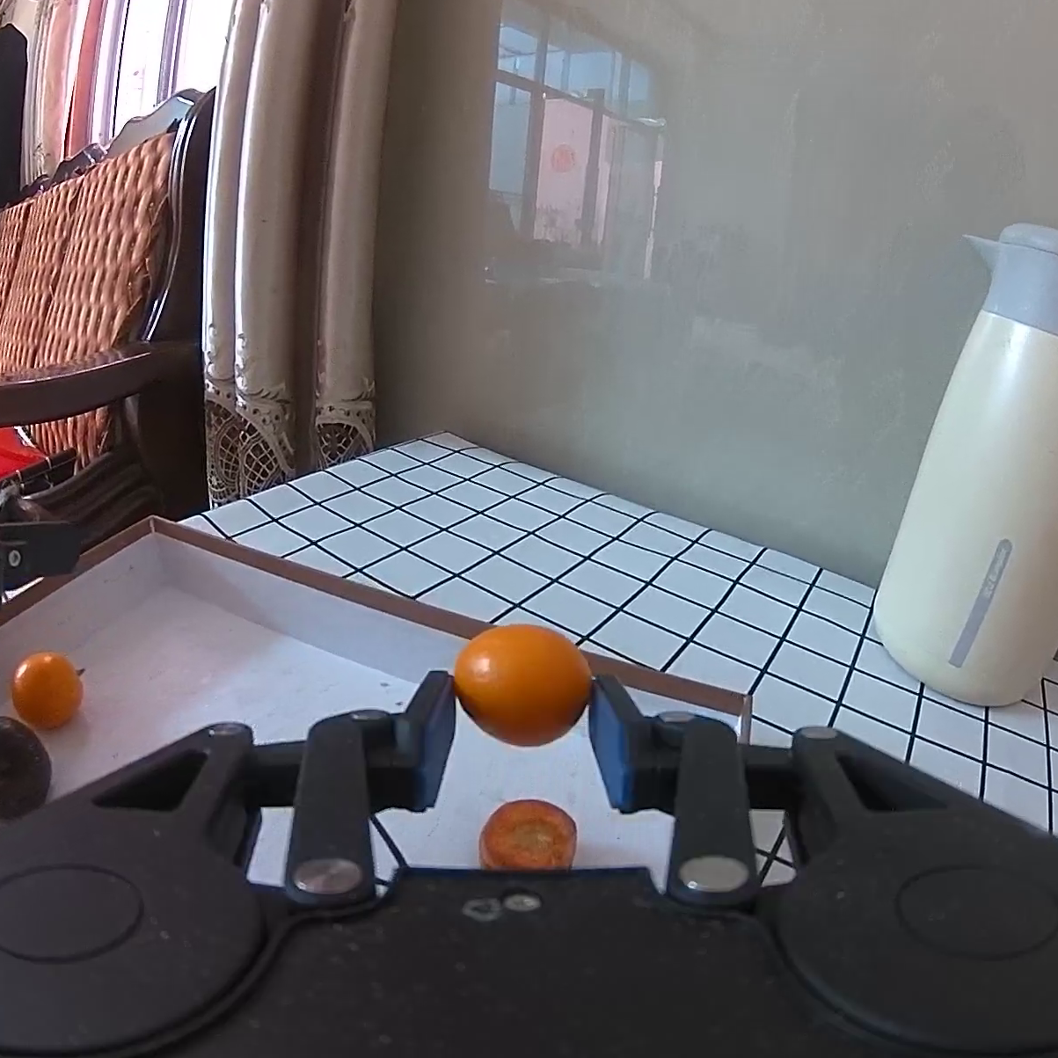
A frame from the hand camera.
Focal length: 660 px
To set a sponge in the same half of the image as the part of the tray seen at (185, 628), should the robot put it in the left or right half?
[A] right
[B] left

B

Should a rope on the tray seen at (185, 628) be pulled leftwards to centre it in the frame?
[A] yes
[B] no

B

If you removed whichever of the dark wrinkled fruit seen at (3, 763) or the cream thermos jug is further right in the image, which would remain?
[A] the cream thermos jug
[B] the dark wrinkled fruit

B

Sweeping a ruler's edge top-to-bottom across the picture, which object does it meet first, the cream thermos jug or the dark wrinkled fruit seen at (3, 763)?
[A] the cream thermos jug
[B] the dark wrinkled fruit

A

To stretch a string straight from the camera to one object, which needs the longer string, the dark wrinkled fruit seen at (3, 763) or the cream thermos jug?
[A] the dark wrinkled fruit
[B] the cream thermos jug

B

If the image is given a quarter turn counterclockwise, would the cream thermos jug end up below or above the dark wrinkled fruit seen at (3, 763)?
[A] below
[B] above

B

